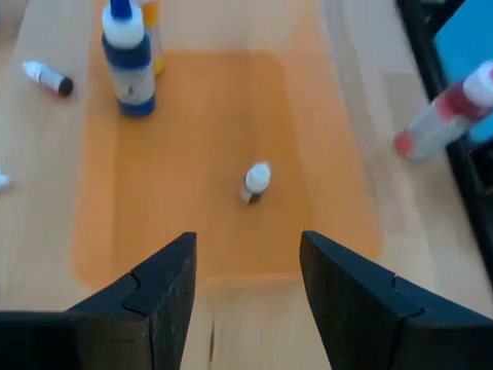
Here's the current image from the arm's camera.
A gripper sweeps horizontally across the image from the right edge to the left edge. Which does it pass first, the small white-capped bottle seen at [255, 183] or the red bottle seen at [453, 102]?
The red bottle
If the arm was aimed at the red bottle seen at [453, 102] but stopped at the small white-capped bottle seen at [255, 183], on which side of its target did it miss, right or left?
Left
